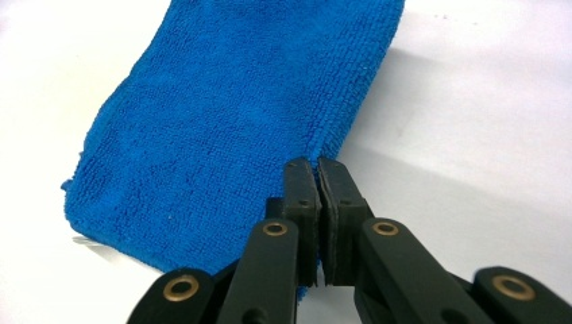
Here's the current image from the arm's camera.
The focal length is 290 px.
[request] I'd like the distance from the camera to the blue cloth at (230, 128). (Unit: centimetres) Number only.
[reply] 14.1
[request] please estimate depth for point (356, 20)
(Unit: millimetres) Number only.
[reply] 126
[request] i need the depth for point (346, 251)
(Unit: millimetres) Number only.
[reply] 74
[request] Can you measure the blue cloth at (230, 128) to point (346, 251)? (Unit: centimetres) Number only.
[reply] 8.7
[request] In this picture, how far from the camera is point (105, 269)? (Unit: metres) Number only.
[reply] 0.146
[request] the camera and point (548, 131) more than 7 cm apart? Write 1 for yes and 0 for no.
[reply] 1
